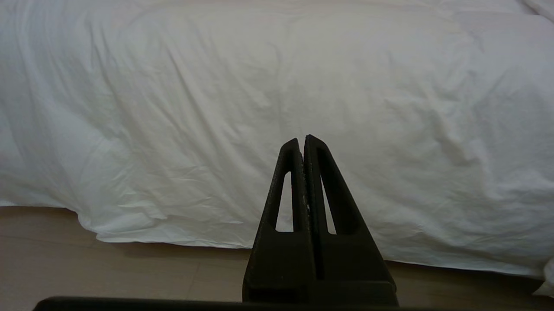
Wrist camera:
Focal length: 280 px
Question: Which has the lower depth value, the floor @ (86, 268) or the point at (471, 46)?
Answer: the point at (471, 46)

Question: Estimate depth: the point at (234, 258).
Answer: 78.2 centimetres

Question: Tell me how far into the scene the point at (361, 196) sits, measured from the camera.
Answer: 50.4 centimetres

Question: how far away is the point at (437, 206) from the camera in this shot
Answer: 49.5 centimetres

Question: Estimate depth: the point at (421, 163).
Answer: 46.8 centimetres

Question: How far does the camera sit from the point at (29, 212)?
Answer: 89.5 centimetres

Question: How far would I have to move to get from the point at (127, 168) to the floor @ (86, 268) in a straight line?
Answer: 41.2 centimetres

